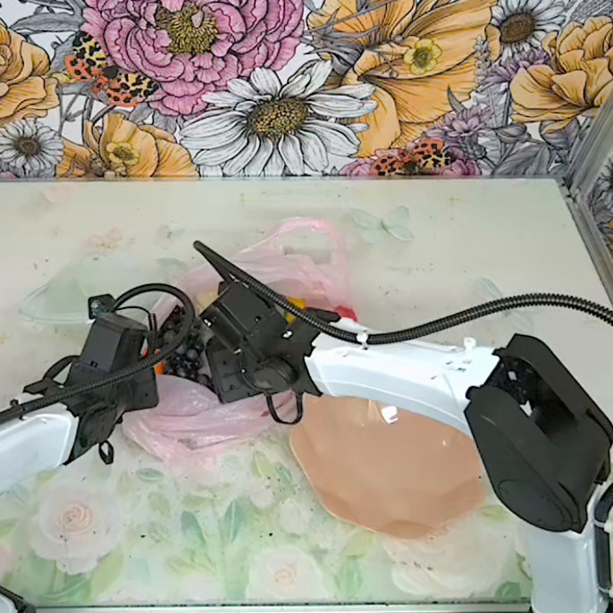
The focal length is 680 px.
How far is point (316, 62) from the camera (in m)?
1.093
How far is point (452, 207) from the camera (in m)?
1.219
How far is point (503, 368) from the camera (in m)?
0.545
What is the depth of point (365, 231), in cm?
117.5
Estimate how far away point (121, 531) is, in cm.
84.9
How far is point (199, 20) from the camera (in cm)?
103.6
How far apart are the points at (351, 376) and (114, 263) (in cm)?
59.5
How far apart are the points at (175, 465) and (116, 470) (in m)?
0.082
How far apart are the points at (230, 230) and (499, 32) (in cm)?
53.2
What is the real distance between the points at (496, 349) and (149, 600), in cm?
52.5
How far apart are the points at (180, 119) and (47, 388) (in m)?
0.629
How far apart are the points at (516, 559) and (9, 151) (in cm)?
101.4
